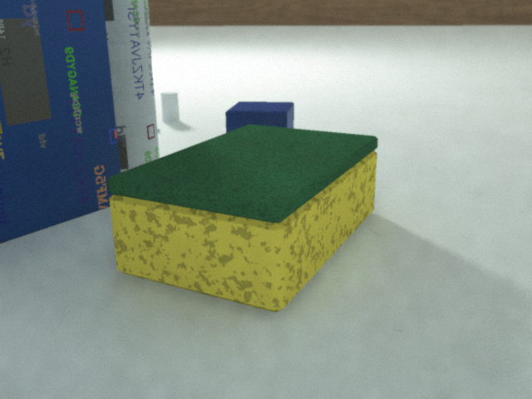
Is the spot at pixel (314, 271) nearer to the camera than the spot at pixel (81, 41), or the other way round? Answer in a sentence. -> The spot at pixel (81, 41) and the spot at pixel (314, 271) differ in depth, and the closer of them is the spot at pixel (314, 271).
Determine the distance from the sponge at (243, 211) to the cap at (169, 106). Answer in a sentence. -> As the crow flies, the sponge at (243, 211) to the cap at (169, 106) is 336 mm.
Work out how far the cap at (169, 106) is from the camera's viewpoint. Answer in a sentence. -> The photo places the cap at (169, 106) at a depth of 487 mm.
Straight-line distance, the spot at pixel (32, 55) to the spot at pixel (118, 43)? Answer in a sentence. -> A string stretched from the spot at pixel (32, 55) to the spot at pixel (118, 43) would measure 81 mm.
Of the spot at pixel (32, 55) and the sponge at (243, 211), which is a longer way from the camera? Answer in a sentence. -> Ranking the spot at pixel (32, 55) and the sponge at (243, 211) by depth, the farther comes out as the spot at pixel (32, 55).
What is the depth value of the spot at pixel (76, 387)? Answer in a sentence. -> From where the picture was taken, the spot at pixel (76, 387) is about 146 mm away.
